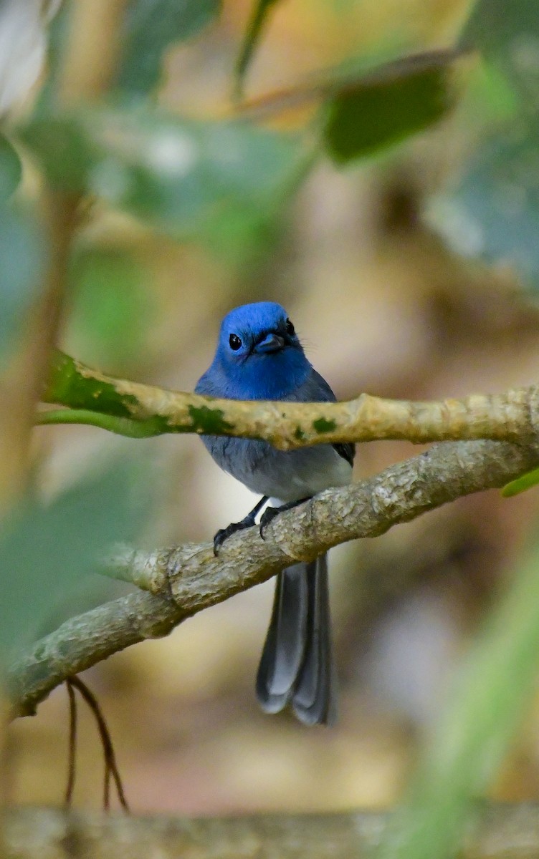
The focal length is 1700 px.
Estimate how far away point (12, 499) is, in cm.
27.4
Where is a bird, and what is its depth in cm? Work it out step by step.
Position in the image: (284, 487)
Edges: (257, 301), (309, 724)
Apparent size = sqrt((309 - 257)^2 + (724 - 301)^2) = 426 px
Physical size: about 15.8 cm
Distance = focal length * physical size / apparent size = 1700 * 15.8 / 426 = 63.1 cm
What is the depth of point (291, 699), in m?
0.62
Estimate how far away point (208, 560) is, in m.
0.47
